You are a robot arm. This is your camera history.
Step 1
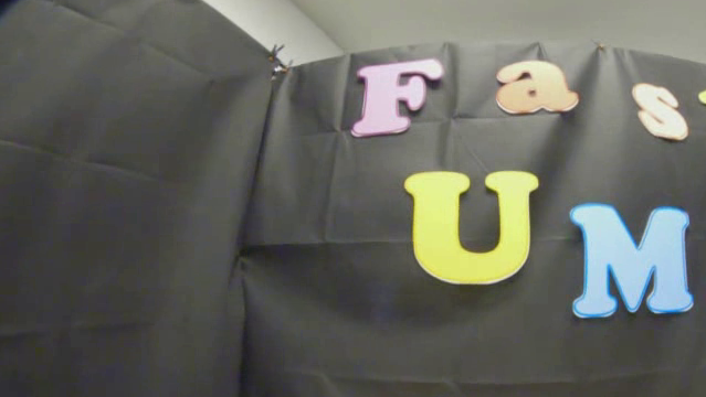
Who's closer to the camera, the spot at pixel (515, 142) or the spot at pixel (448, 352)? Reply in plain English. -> That would be the spot at pixel (448, 352).
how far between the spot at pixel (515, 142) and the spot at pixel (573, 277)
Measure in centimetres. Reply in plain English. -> Just about 45.3cm.
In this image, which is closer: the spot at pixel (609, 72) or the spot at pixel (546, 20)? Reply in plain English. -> The spot at pixel (609, 72) is in front.
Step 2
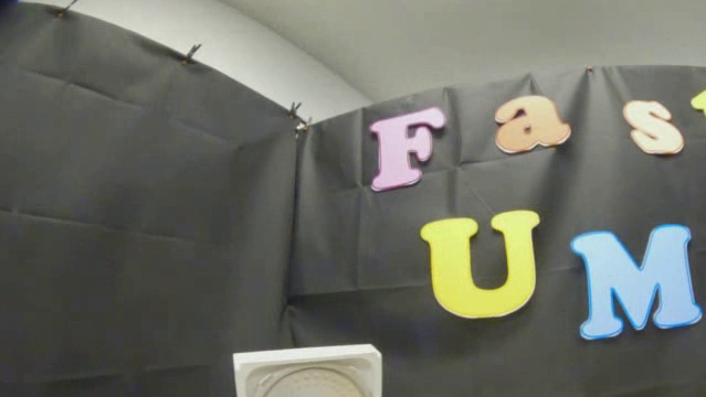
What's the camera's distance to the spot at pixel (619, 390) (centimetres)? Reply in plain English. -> Roughly 56.7cm.
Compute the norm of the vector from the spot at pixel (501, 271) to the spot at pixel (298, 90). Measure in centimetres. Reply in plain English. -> Roughly 236.6cm in a straight line.
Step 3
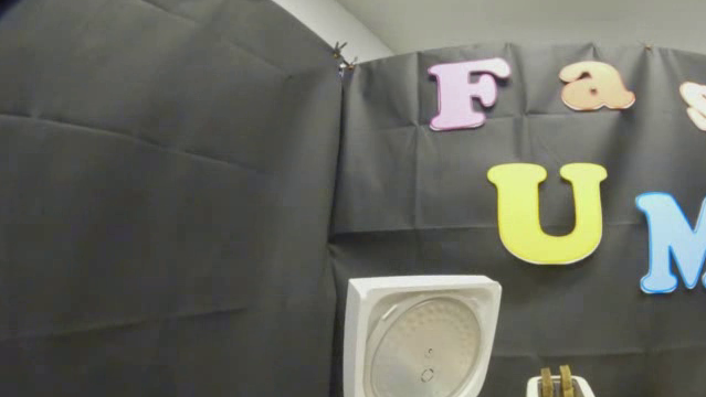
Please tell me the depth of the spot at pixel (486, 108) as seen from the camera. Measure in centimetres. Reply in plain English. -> The camera is 112.4cm from the spot at pixel (486, 108).
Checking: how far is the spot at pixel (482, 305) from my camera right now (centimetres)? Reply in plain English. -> Somewhere near 48.8cm.
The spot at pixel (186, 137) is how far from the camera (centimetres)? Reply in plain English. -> That's 80.0cm.
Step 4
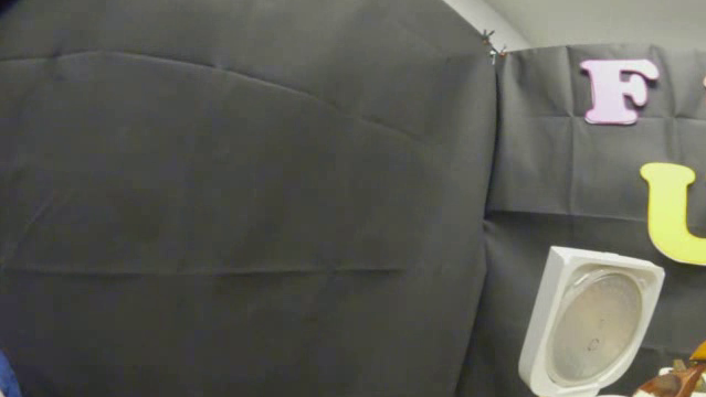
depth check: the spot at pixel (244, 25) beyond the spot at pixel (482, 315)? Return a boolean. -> false
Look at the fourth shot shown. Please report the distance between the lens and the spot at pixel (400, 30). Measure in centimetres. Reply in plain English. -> Roughly 100.9cm from the viewpoint.
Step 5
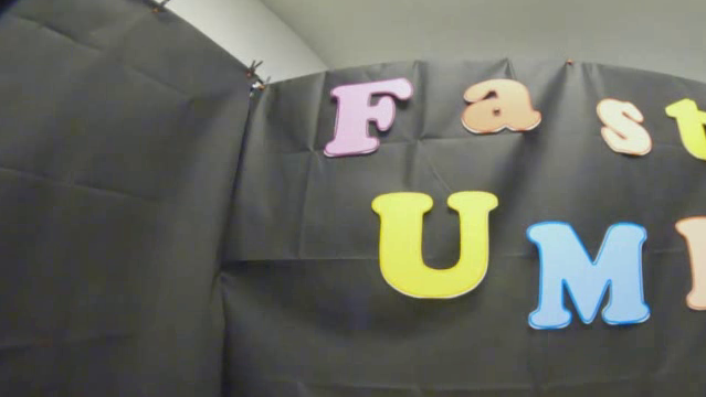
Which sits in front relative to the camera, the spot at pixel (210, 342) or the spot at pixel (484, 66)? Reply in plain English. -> The spot at pixel (210, 342) sits closer.
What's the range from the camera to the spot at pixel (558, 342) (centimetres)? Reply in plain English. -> The spot at pixel (558, 342) sits about 71.1cm away.
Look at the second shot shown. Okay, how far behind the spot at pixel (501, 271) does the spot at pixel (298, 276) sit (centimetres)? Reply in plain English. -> Just about 39.4cm.
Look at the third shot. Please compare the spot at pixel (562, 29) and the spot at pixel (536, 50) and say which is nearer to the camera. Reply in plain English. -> I'd say the spot at pixel (536, 50).
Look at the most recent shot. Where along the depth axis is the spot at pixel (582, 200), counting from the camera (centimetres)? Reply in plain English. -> It's roughly 84.3cm from the lens.
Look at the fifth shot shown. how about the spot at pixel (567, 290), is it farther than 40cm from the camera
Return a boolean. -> true
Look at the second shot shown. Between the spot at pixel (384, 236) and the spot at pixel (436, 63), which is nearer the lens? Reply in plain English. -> The spot at pixel (384, 236), it seems.
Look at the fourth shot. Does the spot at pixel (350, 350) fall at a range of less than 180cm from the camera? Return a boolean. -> true
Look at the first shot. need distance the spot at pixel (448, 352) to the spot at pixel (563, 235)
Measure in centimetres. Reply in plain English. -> Somewhere around 45.2cm.
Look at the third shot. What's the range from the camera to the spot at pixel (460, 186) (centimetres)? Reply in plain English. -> 106.1cm.
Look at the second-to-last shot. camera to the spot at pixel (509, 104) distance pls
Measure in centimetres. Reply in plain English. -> Somewhere near 130.8cm.
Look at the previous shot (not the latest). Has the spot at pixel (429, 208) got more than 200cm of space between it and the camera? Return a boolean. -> false
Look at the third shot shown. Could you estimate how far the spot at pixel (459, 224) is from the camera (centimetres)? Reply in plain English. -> Estimated at 101.7cm.
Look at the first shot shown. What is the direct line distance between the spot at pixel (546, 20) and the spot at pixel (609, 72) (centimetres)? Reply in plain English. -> Roughly 172.1cm in a straight line.
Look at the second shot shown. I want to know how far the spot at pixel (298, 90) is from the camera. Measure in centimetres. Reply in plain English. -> Maybe 272.1cm.
